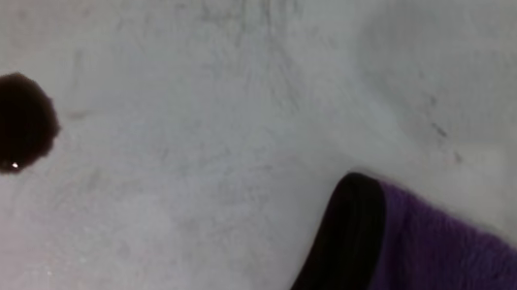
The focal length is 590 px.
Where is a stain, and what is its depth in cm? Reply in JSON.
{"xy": [11, 126], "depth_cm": 17.9}
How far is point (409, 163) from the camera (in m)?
0.190
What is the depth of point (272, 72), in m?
0.190
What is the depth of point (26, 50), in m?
0.183
